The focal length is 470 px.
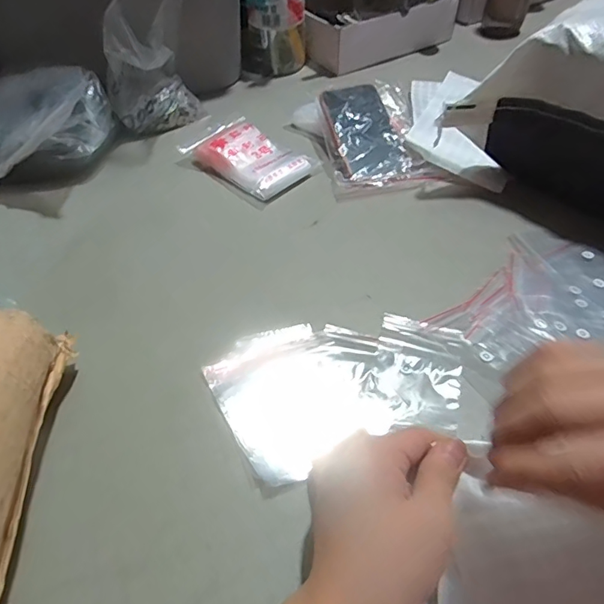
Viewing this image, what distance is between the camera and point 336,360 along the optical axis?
0.381m

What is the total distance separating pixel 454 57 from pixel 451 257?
17.63 inches

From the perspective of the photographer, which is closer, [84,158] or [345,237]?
[345,237]

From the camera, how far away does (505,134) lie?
52.6 centimetres

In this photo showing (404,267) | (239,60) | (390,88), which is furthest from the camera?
(239,60)

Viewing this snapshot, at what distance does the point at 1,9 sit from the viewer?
0.558 metres

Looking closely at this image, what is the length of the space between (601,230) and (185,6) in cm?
55.9

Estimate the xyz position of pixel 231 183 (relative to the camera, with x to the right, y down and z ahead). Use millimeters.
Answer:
(-86, -142, 561)

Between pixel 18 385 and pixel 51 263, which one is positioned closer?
pixel 18 385

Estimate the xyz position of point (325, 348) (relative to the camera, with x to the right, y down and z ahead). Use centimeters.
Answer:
(1.8, 3.9, 39.0)

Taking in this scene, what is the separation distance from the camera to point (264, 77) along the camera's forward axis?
30.03 inches

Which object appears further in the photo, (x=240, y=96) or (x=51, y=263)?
(x=240, y=96)

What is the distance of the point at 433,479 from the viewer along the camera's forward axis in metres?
0.264

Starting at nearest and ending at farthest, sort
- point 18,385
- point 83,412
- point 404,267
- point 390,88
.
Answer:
point 18,385, point 83,412, point 404,267, point 390,88

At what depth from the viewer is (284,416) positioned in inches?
13.90

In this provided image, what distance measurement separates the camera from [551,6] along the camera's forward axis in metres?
0.935

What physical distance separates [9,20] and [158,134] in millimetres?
220

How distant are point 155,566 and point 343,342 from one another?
0.712 ft

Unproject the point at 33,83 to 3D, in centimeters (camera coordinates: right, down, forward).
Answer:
(-31.4, -25.5, 52.9)

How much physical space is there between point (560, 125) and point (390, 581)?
44.9 centimetres

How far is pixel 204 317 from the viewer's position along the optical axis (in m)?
0.461

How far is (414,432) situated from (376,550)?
72 millimetres

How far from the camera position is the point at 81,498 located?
329mm
